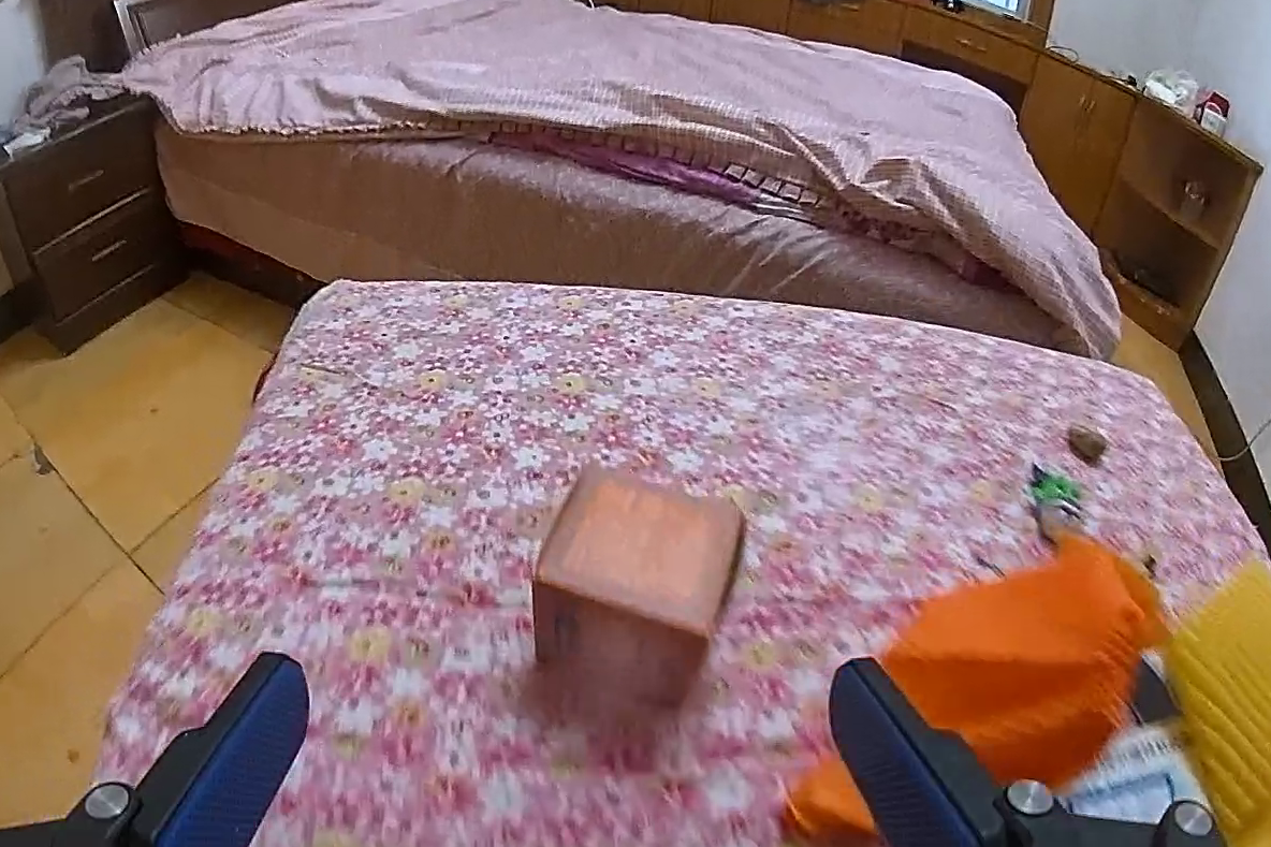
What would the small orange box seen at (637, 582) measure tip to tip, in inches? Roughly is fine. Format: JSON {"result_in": 3}
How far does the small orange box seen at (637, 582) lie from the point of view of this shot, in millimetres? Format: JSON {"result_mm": 162}
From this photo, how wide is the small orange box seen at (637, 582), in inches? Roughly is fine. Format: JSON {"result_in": 2}
